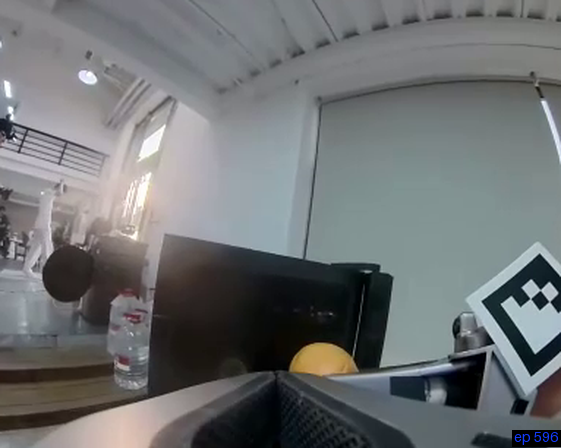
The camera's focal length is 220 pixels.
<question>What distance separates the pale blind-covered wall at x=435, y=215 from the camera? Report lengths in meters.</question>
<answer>1.30</answer>
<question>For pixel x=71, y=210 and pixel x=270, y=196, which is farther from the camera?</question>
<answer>pixel x=71, y=210</answer>
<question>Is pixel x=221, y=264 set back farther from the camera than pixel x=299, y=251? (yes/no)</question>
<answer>No.</answer>
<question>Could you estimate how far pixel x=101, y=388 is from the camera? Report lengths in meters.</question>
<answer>0.99</answer>
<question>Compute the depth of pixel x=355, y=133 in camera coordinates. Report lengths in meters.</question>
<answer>1.78</answer>
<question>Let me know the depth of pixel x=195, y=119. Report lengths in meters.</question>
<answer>2.93</answer>
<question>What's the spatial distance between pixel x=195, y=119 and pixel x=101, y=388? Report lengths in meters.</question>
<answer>3.20</answer>
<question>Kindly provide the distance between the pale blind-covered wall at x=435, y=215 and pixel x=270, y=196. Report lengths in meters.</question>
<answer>1.19</answer>
